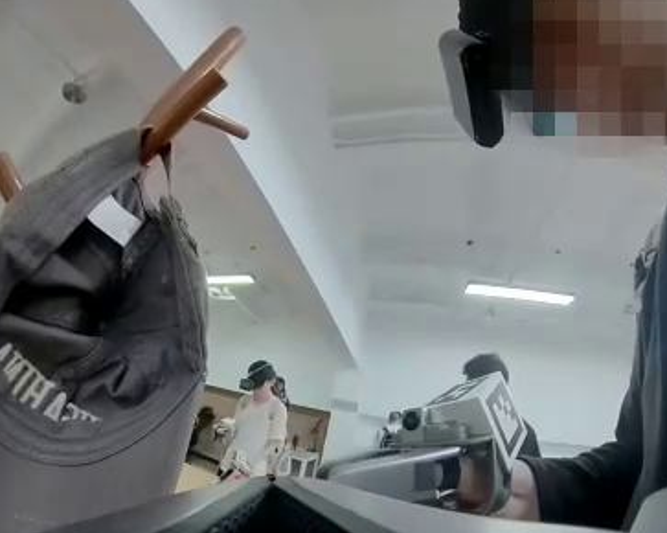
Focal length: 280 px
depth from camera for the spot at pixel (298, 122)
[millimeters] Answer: Depth: 1619 mm.
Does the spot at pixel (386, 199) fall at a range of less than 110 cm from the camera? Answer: no
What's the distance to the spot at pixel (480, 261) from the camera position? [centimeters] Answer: Looks like 291.6 cm.
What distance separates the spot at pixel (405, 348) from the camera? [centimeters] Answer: About 349.1 cm from the camera.
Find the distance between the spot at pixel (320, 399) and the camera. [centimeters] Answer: Depth: 323.7 cm.
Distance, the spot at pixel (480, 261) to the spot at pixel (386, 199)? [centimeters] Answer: Somewhere around 125.7 cm.
